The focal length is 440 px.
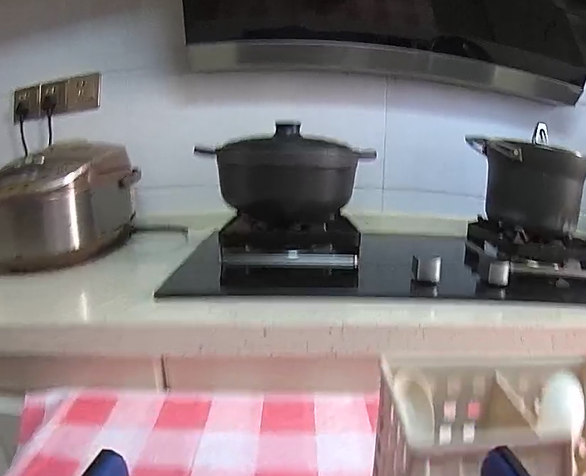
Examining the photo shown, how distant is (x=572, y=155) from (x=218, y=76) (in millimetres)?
753

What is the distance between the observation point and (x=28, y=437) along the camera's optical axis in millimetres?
395

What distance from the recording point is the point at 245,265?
0.646 m

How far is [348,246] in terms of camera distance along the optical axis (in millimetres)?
668

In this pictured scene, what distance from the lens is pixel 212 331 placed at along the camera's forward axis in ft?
1.442

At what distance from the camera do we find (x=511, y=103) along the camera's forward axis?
38.59 inches

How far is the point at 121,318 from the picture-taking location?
454 mm

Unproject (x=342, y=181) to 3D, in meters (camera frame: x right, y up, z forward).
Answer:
(0.076, 0.090, 0.688)

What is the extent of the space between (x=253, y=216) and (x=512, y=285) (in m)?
0.405

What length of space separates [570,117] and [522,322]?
2.741ft

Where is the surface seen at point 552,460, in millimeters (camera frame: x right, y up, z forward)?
(126, -100, 163)

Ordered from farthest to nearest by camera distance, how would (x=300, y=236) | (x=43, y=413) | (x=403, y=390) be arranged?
(x=300, y=236) > (x=43, y=413) > (x=403, y=390)

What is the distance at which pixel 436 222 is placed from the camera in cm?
100.5

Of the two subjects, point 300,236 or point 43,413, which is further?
point 300,236

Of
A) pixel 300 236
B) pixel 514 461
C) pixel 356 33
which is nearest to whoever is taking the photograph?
pixel 514 461

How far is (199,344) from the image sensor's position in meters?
0.442

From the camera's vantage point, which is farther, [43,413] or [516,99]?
[516,99]

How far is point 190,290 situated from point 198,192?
532 millimetres

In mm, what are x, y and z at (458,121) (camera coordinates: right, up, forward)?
(392, 298, 991)

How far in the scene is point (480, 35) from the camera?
81.3cm

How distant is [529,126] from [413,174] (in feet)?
1.143

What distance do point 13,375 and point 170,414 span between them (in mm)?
239

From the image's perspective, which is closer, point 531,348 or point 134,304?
point 531,348
